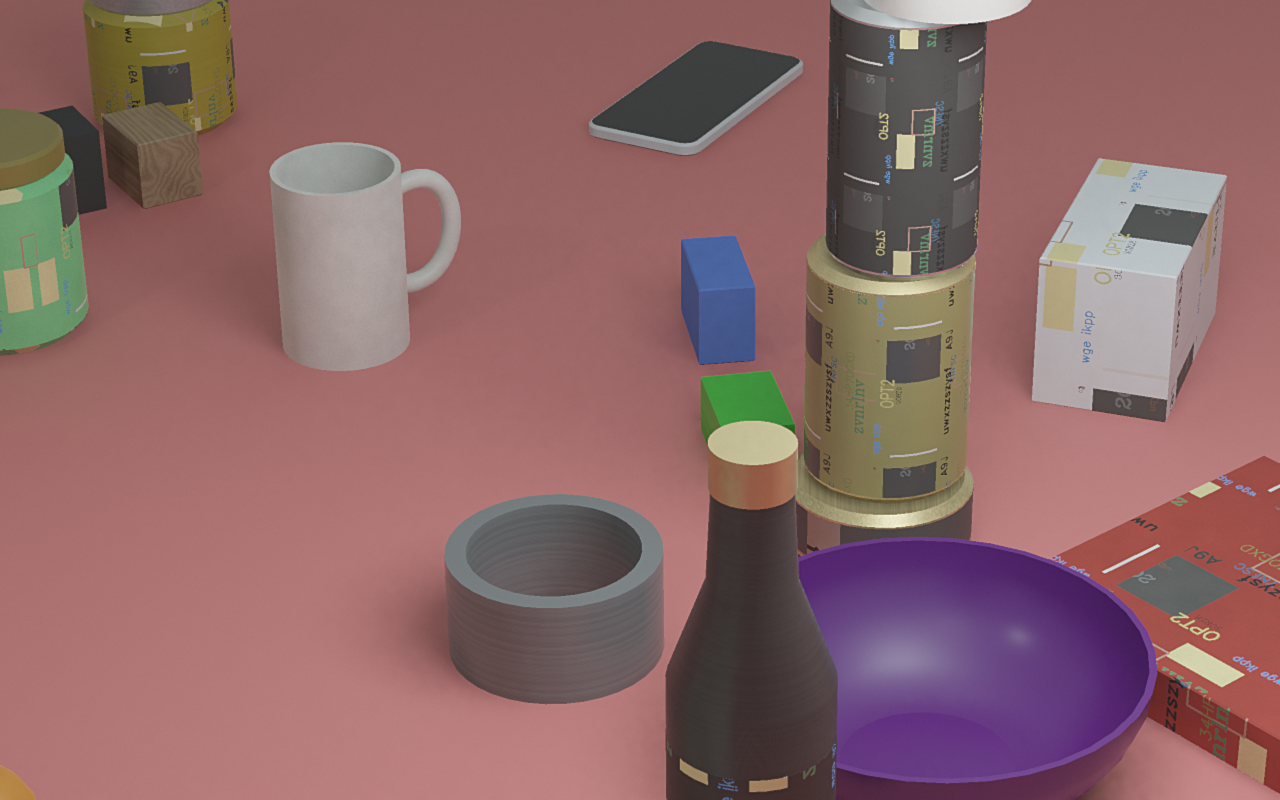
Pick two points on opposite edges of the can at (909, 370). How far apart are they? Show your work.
Real size ≈ 7.3 cm
Endpoints: (805, 366), (970, 373)
Size in the image = √((970 − 805)² + (373 − 366)²) = 165 px
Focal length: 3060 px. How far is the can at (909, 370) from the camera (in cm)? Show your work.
Distance from the camera = focal length × real size / size in the image = 3060 × 7.3 / 165 = 135.4 cm
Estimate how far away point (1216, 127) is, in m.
1.820
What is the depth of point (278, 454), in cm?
148.7
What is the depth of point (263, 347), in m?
1.587
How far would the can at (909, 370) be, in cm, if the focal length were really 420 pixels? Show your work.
Distance from the camera = focal length × real size / size in the image = 420 × 7.3 / 165 = 18.6 cm
